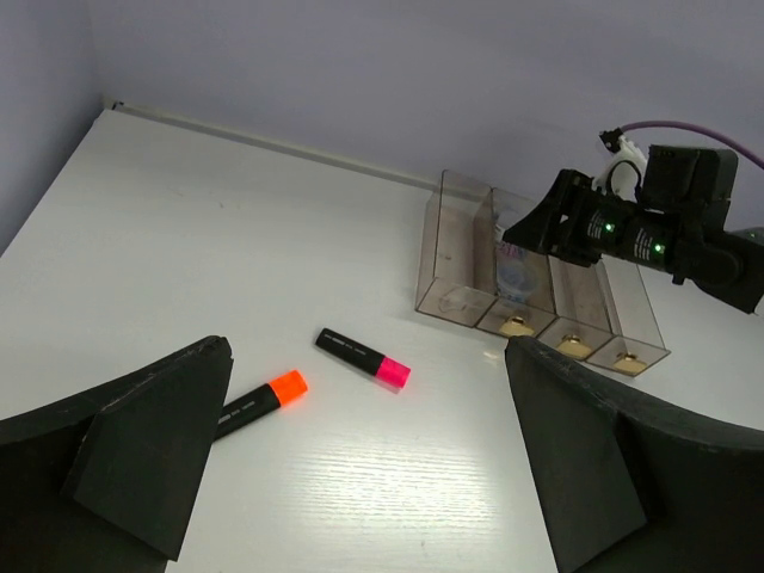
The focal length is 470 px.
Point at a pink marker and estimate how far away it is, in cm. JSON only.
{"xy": [364, 356], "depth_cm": 49.1}
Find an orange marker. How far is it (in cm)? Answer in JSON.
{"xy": [260, 402], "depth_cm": 42.6}
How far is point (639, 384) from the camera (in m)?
0.614
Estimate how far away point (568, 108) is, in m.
0.665
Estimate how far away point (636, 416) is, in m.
0.081
